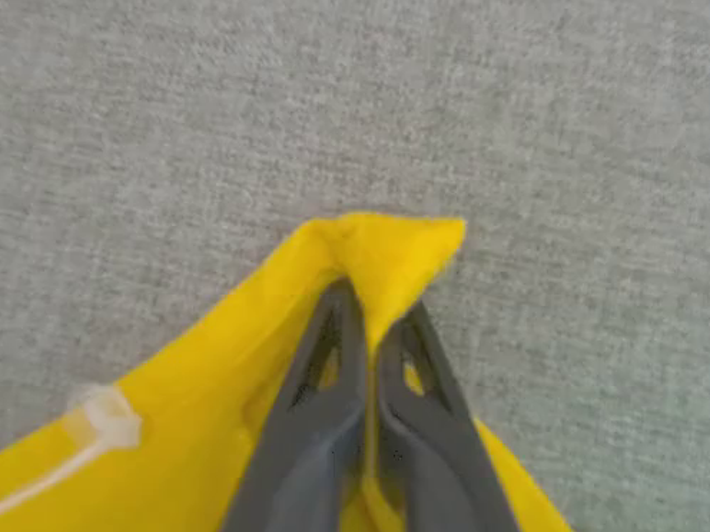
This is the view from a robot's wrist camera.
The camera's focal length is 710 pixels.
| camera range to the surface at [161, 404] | 10 centimetres. |
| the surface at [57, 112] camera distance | 11 centimetres. |
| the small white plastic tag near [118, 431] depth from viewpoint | 9 centimetres. |
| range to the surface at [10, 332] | 10 centimetres. |
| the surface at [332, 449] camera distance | 7 centimetres. |
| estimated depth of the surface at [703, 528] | 10 centimetres. |
